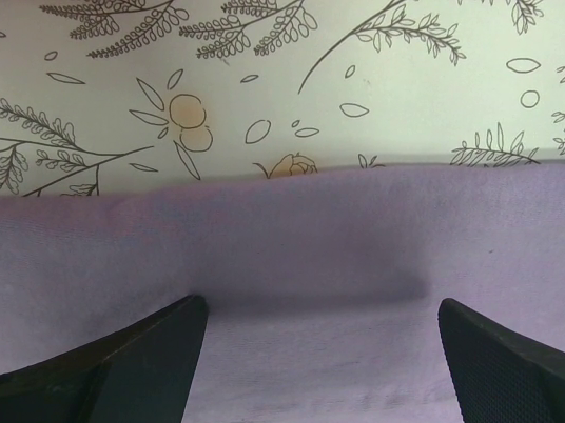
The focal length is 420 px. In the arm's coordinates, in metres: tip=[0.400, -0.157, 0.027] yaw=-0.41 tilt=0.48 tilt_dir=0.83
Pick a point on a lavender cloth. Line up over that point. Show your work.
Lavender cloth: at (323, 400)
Spot straight below the gripper: (316, 298)
Error right in the image ≈ 0.003 m
Error up in the image ≈ -0.053 m
Image right, in the arm's axes = (cos(yaw), sin(yaw)) = (cos(-0.41), sin(-0.41)) = (0.917, -0.399)
Image up, in the arm's axes = (-sin(yaw), cos(yaw)) = (0.399, 0.917)
Move = error right × image right + error up × image up = 0.003 × (0.917, -0.399) + (-0.053) × (0.399, 0.917) = (-0.018, -0.050) m
Goal = tip + move = (0.400, -0.157) + (-0.018, -0.050) = (0.382, -0.207) m
Distance to move = √((-0.018)² + (-0.050)²) = 0.053 m
Lined up before moving (within 0.02 m)? 0.053 ≥ 0.02, so no
